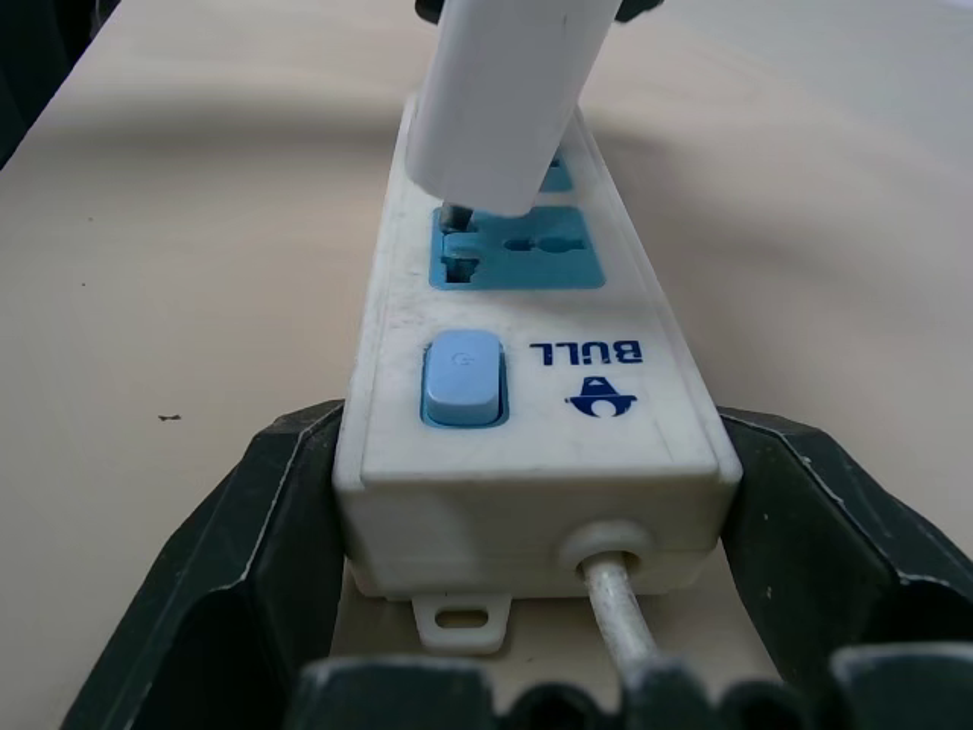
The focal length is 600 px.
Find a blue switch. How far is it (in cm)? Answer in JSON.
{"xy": [464, 358], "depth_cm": 8.5}
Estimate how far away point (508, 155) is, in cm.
9.1
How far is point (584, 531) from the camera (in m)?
0.08
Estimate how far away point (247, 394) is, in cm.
12.5
